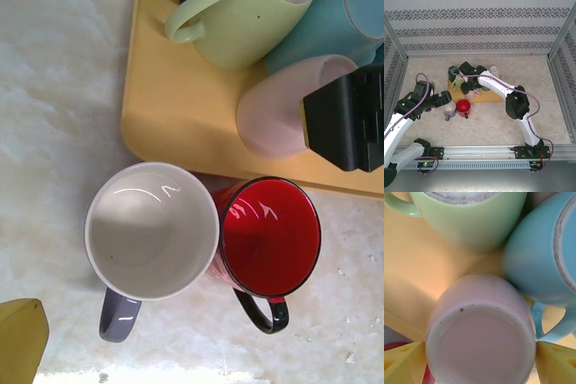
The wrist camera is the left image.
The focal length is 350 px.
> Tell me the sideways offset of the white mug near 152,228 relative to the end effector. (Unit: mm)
Left by 57 mm.
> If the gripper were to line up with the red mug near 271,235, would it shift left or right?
Right.
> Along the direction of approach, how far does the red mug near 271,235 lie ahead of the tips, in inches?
Roughly 7.9 in.
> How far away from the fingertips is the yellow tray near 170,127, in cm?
Roughly 24.3 cm.
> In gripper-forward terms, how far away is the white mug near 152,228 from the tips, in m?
Roughly 0.185 m.
